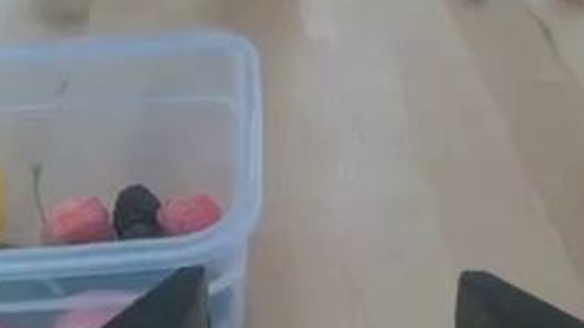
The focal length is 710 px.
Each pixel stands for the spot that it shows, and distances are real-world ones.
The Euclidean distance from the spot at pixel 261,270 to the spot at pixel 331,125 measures 10.3 centimeters.
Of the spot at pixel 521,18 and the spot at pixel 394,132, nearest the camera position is the spot at pixel 394,132.
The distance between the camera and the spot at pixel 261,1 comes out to 47.4 centimeters.
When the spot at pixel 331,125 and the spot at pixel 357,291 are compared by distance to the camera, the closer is the spot at pixel 357,291.
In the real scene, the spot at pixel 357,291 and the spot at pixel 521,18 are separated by 23.9 centimeters, point to point.
